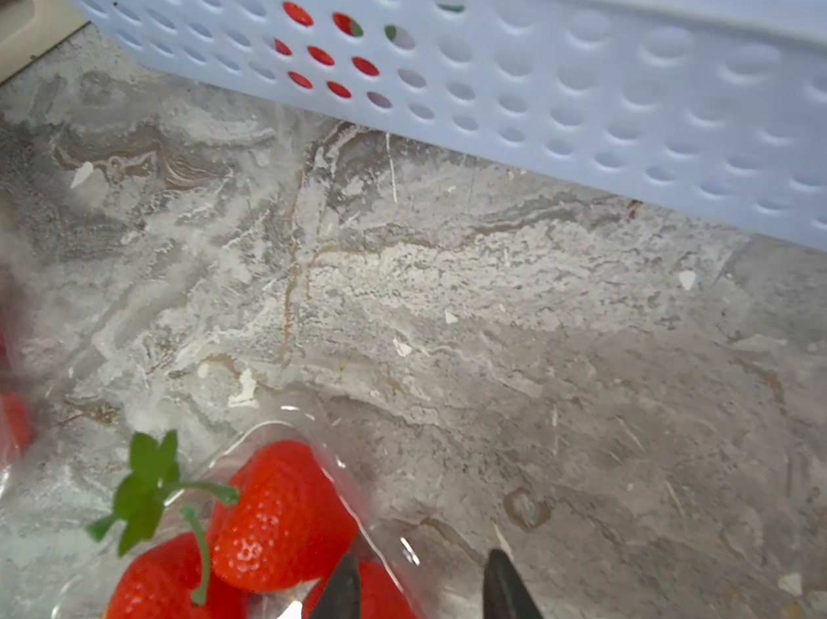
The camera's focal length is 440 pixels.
Relative to the gripper, the strawberry at <278, 541> is on the left.
Lining my fingers up with the container at <287, 416> takes a sideways move of 2 inches to the left.
Ignoring sideways offset, the container at <287, 416> is ahead of the fingertips along the tool axis by 3 inches.
